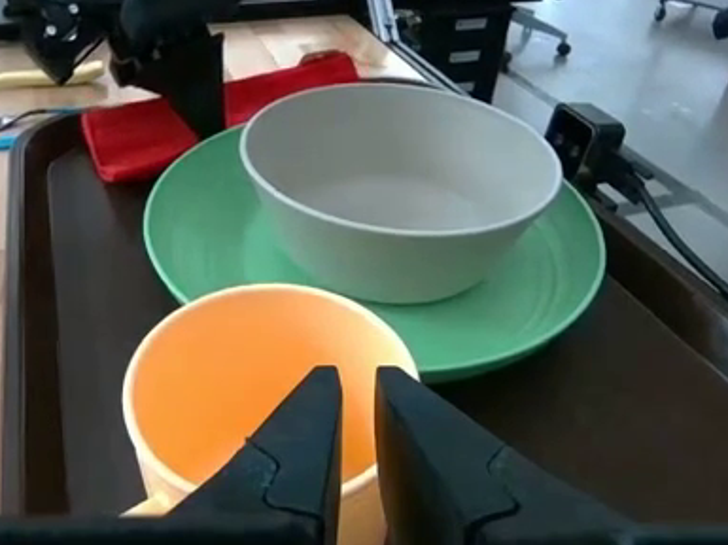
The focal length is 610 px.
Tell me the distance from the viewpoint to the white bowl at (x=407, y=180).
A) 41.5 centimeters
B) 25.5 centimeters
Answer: A) 41.5 centimeters
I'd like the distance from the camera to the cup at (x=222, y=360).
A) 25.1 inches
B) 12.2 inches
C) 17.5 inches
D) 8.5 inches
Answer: D) 8.5 inches
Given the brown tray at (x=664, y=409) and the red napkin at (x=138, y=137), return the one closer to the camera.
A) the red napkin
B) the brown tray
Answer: B) the brown tray
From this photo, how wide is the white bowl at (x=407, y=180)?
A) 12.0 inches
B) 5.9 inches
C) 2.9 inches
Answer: B) 5.9 inches
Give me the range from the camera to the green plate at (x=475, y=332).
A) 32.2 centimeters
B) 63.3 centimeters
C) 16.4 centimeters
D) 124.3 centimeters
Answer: A) 32.2 centimeters
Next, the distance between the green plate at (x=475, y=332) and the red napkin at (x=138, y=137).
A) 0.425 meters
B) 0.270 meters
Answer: B) 0.270 meters
